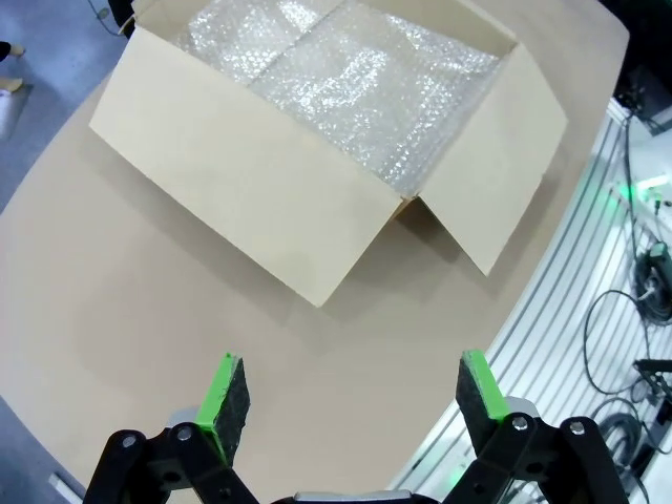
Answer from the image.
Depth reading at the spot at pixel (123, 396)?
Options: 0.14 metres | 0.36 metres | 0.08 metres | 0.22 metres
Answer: 0.36 metres
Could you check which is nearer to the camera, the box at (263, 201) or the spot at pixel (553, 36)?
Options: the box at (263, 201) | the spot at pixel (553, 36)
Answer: the box at (263, 201)
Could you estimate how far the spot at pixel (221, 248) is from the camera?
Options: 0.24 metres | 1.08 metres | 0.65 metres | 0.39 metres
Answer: 0.39 metres
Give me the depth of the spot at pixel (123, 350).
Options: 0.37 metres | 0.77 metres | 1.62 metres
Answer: 0.37 metres
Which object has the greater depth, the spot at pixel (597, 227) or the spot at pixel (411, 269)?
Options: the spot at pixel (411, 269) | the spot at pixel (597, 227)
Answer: the spot at pixel (597, 227)
